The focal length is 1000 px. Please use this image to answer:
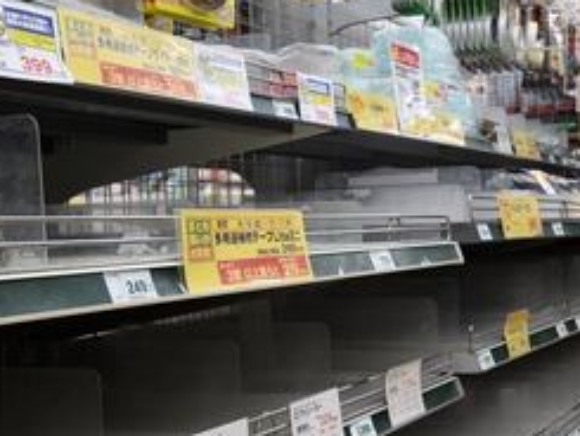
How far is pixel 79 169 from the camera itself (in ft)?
4.95

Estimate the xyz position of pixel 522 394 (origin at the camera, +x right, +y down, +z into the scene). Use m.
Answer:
(0.48, 0.37, 2.04)

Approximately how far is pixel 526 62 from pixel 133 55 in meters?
1.63

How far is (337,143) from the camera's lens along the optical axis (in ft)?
6.00

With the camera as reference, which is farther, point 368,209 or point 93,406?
point 368,209

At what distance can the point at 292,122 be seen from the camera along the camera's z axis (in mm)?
1248

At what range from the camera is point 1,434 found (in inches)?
42.9

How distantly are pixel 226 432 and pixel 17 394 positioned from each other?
25 centimetres

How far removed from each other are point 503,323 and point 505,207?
23 cm

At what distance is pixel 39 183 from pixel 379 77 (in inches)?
24.3

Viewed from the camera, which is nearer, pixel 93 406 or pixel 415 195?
pixel 93 406

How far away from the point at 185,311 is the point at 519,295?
715mm

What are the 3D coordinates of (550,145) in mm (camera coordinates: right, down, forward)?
(717, -202, 2694)

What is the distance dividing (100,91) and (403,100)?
21.4 inches

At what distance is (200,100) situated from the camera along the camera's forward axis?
1025 mm

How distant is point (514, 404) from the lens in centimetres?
196

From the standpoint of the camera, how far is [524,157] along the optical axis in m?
2.35

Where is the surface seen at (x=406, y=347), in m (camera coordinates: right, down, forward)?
(0.19, 0.21, 1.60)

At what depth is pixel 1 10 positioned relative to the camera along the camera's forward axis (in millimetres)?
838

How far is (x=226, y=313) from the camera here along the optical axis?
161 cm
